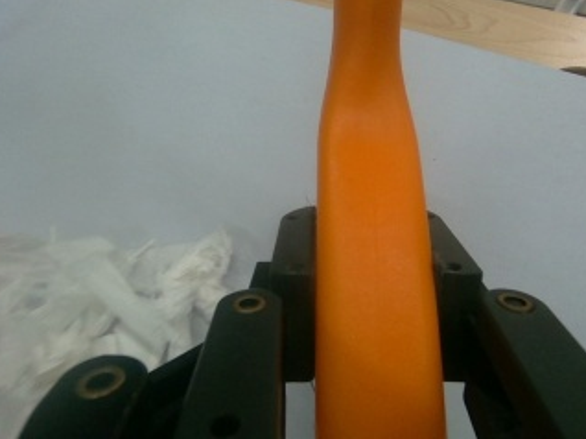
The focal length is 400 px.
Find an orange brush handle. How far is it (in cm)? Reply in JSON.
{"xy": [380, 399], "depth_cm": 6.5}
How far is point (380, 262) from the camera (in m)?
0.077
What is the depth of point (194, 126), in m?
0.231
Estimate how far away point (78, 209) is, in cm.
20.3
